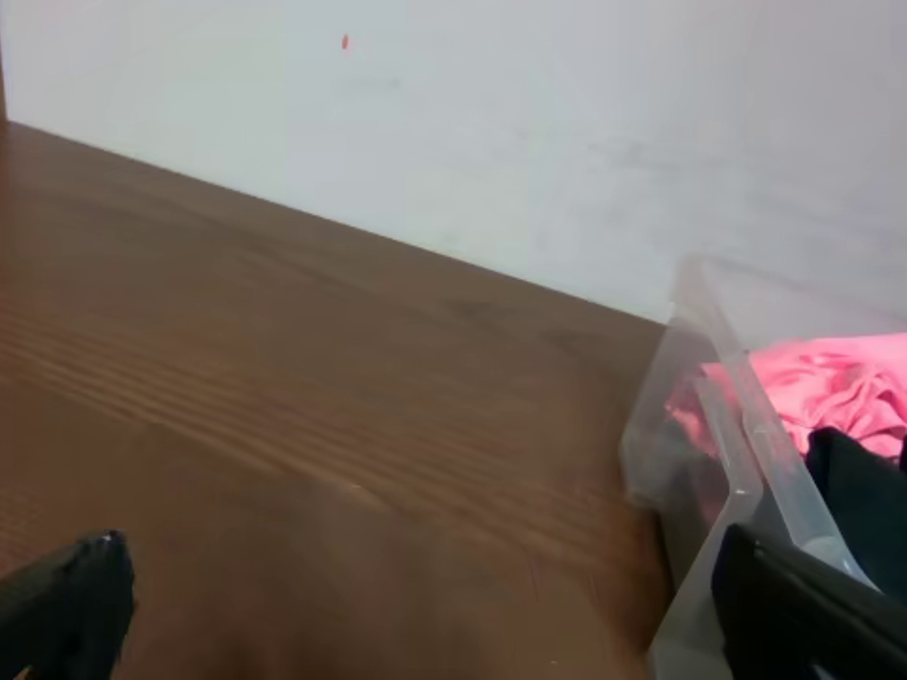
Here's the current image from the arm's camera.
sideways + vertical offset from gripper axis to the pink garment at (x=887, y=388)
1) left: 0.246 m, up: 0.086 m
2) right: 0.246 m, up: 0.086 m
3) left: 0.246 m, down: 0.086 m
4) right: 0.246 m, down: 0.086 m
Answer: 4
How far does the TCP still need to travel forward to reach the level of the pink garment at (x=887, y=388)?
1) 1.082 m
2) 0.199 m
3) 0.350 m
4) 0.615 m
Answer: 2
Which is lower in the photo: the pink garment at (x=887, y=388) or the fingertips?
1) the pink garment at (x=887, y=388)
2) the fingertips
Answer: 2
